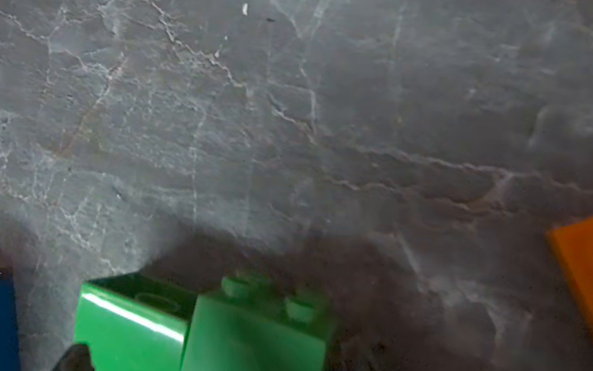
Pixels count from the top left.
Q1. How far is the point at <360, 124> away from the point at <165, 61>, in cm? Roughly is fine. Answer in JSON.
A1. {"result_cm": 7}

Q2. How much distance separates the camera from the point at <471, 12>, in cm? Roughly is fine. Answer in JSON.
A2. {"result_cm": 15}

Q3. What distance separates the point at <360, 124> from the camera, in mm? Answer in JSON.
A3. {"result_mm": 156}

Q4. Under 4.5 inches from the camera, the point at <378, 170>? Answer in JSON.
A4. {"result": false}

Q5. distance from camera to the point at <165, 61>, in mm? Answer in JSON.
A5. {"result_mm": 168}

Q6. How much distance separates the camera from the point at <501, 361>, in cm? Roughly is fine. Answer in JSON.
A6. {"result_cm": 15}

